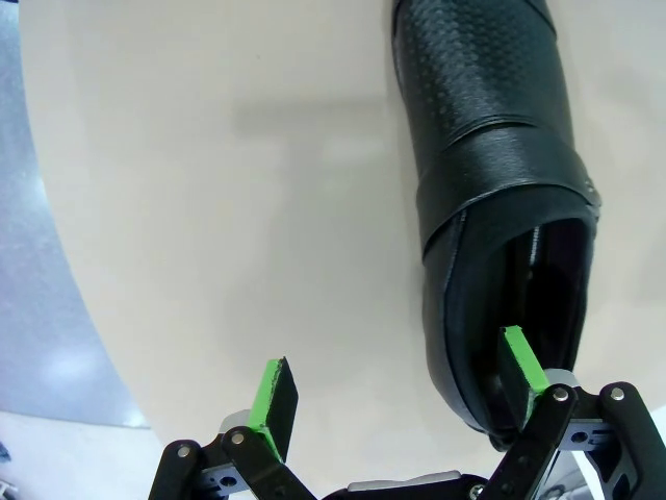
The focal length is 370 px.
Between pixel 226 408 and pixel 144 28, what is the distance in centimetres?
26.1

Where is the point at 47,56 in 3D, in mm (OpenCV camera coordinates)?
(-189, -136, 161)

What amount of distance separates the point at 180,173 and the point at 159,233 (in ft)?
0.133

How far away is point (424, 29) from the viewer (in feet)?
0.432

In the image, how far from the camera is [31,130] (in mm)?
182

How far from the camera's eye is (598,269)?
20.7cm

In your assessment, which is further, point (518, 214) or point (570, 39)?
point (570, 39)

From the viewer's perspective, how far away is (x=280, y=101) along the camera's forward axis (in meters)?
0.176

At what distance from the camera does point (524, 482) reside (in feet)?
0.208

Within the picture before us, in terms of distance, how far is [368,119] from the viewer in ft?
0.586

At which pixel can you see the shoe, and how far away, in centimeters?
[496,156], 11.7 centimeters

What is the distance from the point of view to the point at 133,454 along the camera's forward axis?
150.3cm

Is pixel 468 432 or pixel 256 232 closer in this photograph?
pixel 256 232

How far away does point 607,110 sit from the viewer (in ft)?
0.547

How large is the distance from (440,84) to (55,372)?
2020 millimetres

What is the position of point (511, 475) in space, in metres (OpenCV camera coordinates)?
(0.036, 0.044, 0.066)

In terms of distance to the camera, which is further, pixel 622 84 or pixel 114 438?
pixel 114 438

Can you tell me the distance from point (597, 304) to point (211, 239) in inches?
10.07
